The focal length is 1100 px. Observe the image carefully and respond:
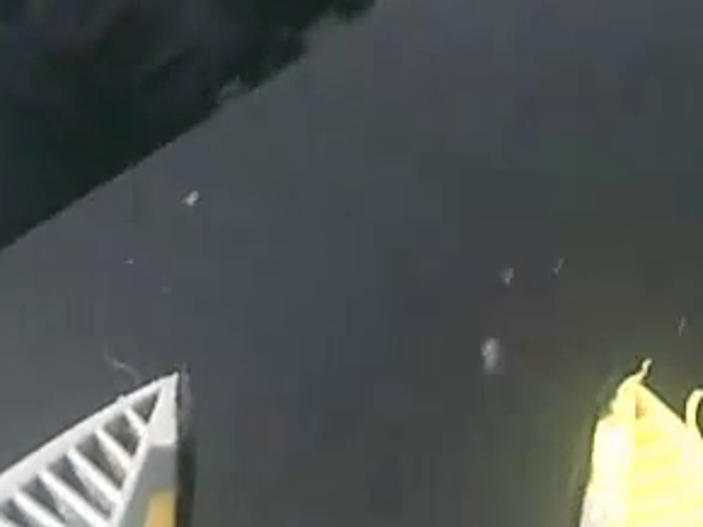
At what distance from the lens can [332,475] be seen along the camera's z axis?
390 millimetres

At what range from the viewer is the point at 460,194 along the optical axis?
1.476 ft

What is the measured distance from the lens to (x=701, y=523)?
11.5 centimetres

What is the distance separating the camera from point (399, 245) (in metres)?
0.45

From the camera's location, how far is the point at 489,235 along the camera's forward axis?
0.43 meters
